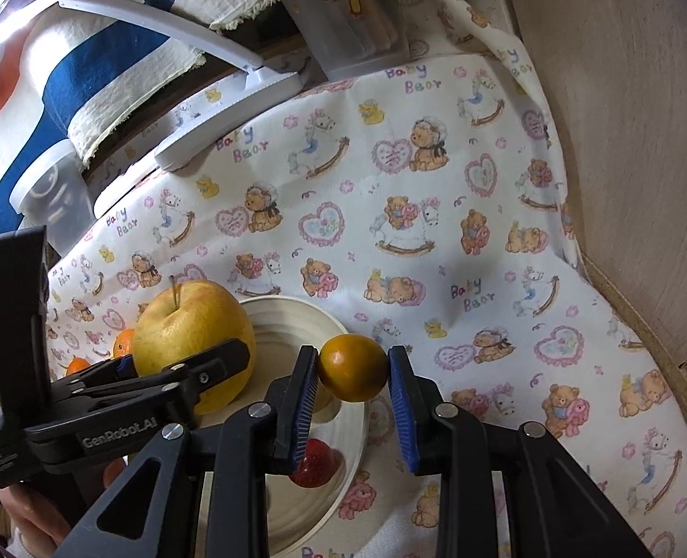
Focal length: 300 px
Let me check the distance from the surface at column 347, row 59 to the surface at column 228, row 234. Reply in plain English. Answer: The surface at column 228, row 234 lies at a distance from the surface at column 347, row 59 of about 0.167 meters.
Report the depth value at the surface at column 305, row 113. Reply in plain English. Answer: From where the picture was taken, the surface at column 305, row 113 is about 0.179 meters away.
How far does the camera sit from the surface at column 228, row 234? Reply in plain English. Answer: The surface at column 228, row 234 sits 0.224 meters from the camera.
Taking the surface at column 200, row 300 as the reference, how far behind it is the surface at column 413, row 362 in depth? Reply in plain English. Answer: The additional distance from the camera to the surface at column 413, row 362, beyond the surface at column 200, row 300, is 0.031 meters.
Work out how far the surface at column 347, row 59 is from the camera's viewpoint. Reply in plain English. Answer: The distance from the camera to the surface at column 347, row 59 is 0.178 meters.
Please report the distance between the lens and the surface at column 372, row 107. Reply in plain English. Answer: From the look of it, the surface at column 372, row 107 is 0.179 meters from the camera.
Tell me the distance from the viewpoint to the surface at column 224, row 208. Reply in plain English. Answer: Measured from the camera, the surface at column 224, row 208 is 0.211 meters away.
